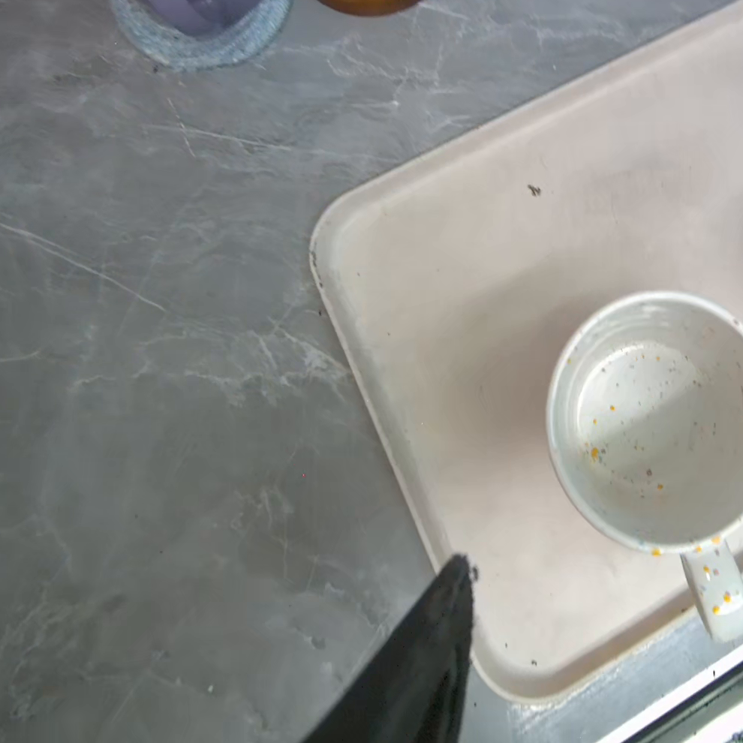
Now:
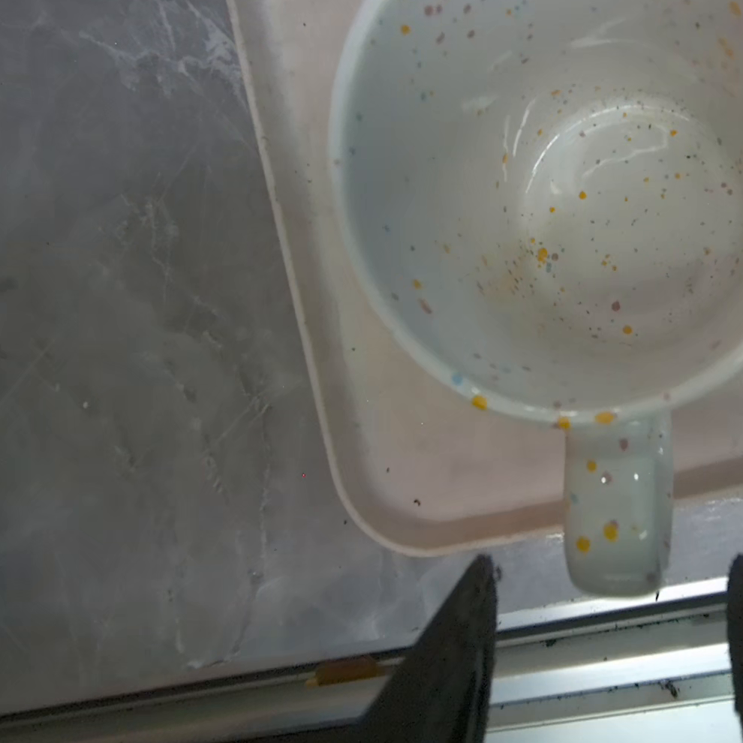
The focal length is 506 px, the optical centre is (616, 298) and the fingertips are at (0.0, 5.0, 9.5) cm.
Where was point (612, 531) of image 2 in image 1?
[728, 597]
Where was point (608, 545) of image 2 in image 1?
[726, 607]
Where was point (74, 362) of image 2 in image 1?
[196, 651]
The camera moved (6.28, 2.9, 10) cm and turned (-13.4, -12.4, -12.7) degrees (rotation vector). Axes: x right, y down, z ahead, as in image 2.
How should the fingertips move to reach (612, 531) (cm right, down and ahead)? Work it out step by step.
In image 1: (728, 597)
Lens distortion: small
Corrected for the turn = (728, 597) rotated by (13.4, 12.4, 12.7) degrees = (776, 494)
Parallax in x = 776 - 612 = 164 px
Pixels from centre = 776 - 616 = 160 px
Depth = (focal length · move right - pixels from centre · move ahead) / parallax = (506 · 6.28 - 160 · 10) / 164 = (3177.68 - 1600) / 164 = 1577.68 / 164 = 9.6 cm
Right of the camera ≈ -0.1 cm
Down from the camera ≈ 4.2 cm
From the fingertips = (right, down, depth) - fingertips = (-0.1, 4.2, 9.6) - (0.0, 5.0, 9.5) = (-0.1, -0.8, 0.1) cm
Between the fingers? yes
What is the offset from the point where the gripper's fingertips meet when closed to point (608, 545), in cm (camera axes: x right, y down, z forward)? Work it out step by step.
In image 1: (726, 607)
Lens distortion: small
Corrected for the turn = (726, 607) rotated by (13.4, 12.4, 12.7) degrees = (772, 501)
Parallax in x = 772 - 608 = 164 px
Pixels from centre = 772 - 616 = 156 px
Depth = (focal length · move right - pixels from centre · move ahead) / parallax = (506 · 6.28 - 156 · 10) / 164 = (3177.68 - 1560) / 164 = 1617.68 / 164 = 9.9 cm
Right of the camera ≈ -0.2 cm
Down from the camera ≈ 4.5 cm
From the fingertips = (right, down, depth) - fingertips = (-0.2, 4.5, 9.9) - (0.0, 5.0, 9.5) = (-0.2, -0.5, 0.4) cm
Between the fingers? maybe
